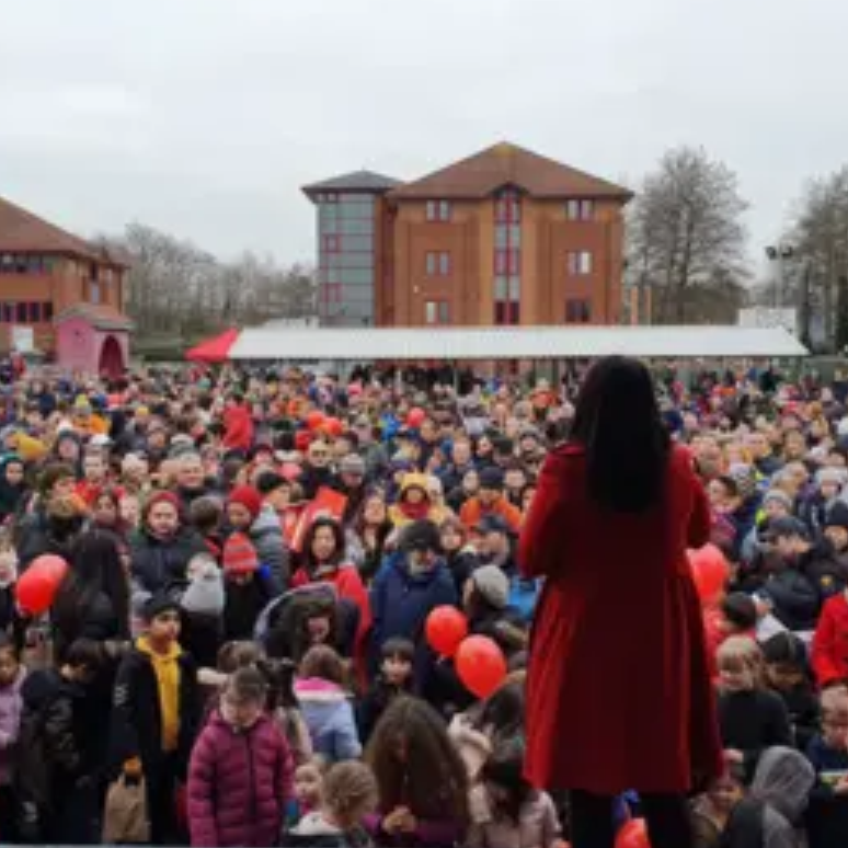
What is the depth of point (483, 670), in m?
5.605
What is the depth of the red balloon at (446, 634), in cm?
607.8
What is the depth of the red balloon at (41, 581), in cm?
641.8
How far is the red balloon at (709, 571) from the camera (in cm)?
660.0
